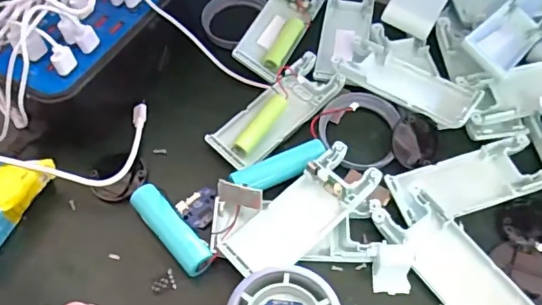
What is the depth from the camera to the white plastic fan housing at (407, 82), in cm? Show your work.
Edges: (333, 57), (466, 121)
Actual size across the line of sight ≈ 10.7 cm
Size in pixels = √((466 − 333)² + (121 − 57)²) = 148 px
Focal length ≈ 510 px
Distance = focal length × actual size ÷ size in pixels = 510 × 10.7 ÷ 148 = 36.9 cm
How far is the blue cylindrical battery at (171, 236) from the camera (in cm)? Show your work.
Edges: (138, 188), (205, 270)
Actual size across the line of sight ≈ 6.7 cm
Size in pixels = √((205 − 138)² + (270 − 188)²) = 106 px
Distance = focal length × actual size ÷ size in pixels = 510 × 6.7 ÷ 106 = 32.2 cm
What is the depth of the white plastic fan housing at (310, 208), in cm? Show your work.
Edges: (245, 276), (369, 168)
Actual size across the line of sight ≈ 10.2 cm
Size in pixels = √((369 − 245)² + (276 − 168)²) = 164 px
Distance = focal length × actual size ÷ size in pixels = 510 × 10.2 ÷ 164 = 31.7 cm
